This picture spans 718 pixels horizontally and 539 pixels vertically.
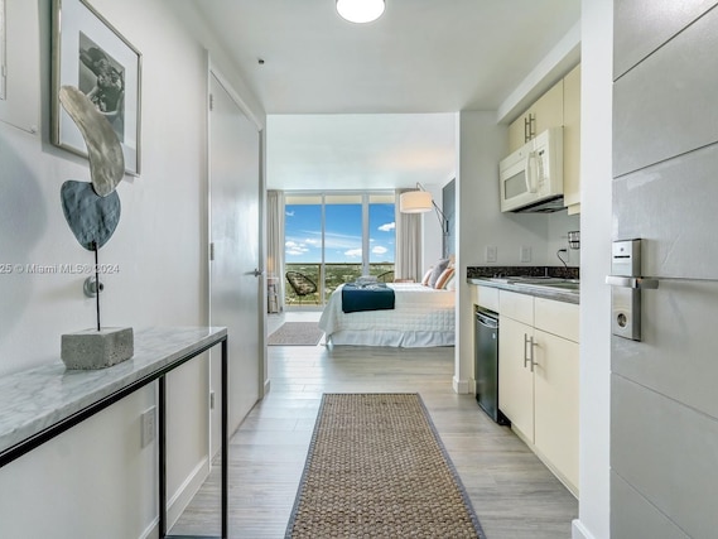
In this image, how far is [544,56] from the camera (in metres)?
2.25

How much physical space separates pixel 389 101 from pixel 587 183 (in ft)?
6.09

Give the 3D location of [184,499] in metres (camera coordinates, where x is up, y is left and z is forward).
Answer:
(-0.99, 0.75, 1.67)

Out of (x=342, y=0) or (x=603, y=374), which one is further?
(x=342, y=0)

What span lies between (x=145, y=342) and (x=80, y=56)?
0.81m

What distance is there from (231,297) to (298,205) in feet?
21.0

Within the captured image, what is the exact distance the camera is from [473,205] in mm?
3070

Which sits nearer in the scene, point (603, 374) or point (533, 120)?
point (603, 374)

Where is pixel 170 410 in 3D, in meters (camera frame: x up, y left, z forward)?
(-0.58, 0.77, 1.59)

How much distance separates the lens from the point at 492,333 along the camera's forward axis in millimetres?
2601

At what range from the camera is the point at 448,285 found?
5.07 metres

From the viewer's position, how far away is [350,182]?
7401mm

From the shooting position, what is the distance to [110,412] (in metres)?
1.20

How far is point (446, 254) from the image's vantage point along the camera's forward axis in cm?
740

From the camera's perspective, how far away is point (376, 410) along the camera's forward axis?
2.72 meters

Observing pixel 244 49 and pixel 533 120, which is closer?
pixel 244 49

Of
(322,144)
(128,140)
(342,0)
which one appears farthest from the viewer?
(322,144)

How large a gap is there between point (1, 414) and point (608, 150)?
1.57 metres

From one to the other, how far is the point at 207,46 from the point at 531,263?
2.63m

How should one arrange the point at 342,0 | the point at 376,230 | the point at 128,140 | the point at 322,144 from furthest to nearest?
the point at 376,230
the point at 322,144
the point at 342,0
the point at 128,140

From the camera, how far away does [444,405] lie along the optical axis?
9.23 feet

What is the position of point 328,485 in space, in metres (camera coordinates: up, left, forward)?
(-1.00, 0.14, 1.81)

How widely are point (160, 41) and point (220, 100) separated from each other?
613mm
